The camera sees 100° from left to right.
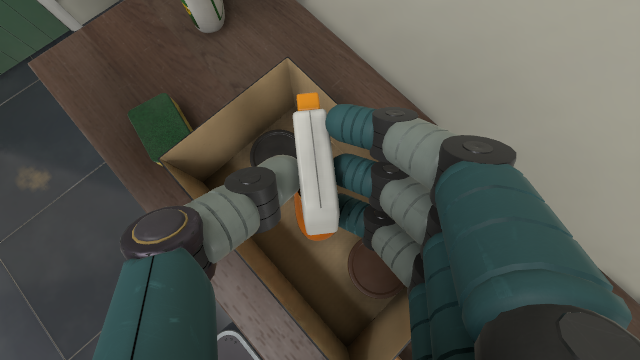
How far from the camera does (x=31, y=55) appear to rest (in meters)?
1.396

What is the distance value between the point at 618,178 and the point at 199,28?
0.597 metres

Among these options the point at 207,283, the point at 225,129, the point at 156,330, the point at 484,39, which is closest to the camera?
the point at 156,330

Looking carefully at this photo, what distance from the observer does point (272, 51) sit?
1.512 feet

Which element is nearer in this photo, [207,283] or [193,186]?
[207,283]

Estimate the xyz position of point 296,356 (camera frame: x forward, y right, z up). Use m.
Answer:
(0.352, -0.031, -0.230)

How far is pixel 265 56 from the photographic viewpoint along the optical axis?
1.504 feet

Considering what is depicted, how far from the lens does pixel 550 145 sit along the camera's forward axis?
1.017 feet

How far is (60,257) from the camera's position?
1161mm

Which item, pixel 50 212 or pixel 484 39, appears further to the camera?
pixel 50 212

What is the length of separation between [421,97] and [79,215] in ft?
4.882

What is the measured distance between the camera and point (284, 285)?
32.7 cm

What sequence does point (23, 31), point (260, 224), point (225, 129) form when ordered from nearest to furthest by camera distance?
point (260, 224) → point (225, 129) → point (23, 31)

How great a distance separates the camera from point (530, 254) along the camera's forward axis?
62mm

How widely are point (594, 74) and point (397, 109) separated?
20.9 cm

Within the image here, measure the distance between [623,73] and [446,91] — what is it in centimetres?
17.4

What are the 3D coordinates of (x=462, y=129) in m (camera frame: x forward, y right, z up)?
(0.400, 0.211, 0.075)

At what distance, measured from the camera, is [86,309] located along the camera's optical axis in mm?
1113

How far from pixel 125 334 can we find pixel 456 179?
120 mm

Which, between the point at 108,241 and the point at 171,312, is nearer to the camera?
the point at 171,312

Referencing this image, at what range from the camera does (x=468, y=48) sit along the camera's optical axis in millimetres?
303

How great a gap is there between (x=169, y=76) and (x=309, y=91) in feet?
0.869

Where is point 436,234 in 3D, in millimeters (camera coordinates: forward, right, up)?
(127, 55, -26)
